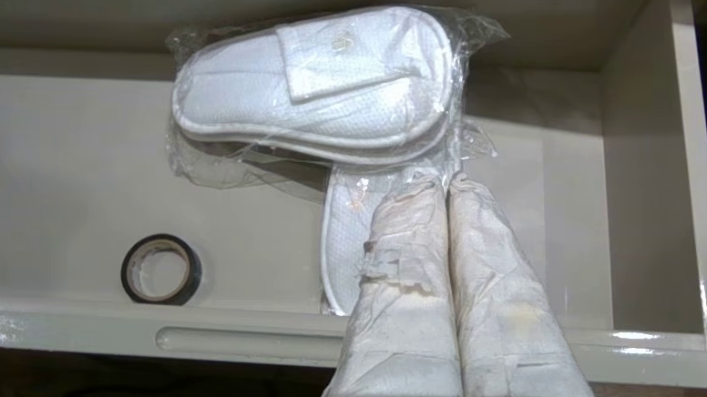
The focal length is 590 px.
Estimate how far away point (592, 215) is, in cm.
47.3
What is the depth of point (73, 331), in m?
0.335
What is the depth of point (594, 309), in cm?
45.3
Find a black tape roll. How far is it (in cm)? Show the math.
Pixel: (157, 243)
Opposite edges: (121, 269), (201, 269)
Apparent size = 201 - 121 = 80 px
Real size ≈ 6.4 cm
Distance from the camera = focal length * real size / apparent size = 590 * 6.4 / 80 = 47.2 cm
